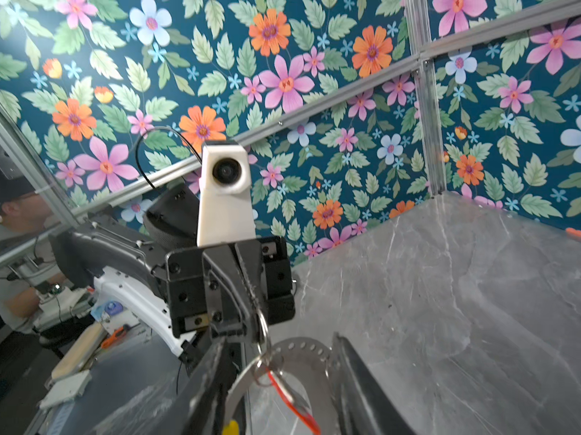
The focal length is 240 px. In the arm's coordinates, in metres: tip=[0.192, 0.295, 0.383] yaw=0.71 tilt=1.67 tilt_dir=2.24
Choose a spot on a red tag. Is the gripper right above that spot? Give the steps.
Red tag: pixel (287, 395)
Spot straight below the gripper: below the image
Gap right in the image ≈ -0.009 m
Gap up in the image ≈ 0.009 m
Image right, in the arm's axes = (cos(yaw), sin(yaw)) = (cos(0.71), sin(0.71)) = (0.758, 0.652)
Image up, in the arm's axes = (-sin(yaw), cos(yaw)) = (-0.652, 0.758)
Move = gap right × image right + gap up × image up = -0.009 × (0.758, 0.652) + 0.009 × (-0.652, 0.758) = (-0.013, 0.001) m
Target = tip + move = (0.192, 0.295) + (-0.013, 0.001) = (0.179, 0.296) m
Length of the move = √((-0.013)² + 0.001²) = 0.013 m
Lined up (within 0.02 m)? 0.013 < 0.02, so yes
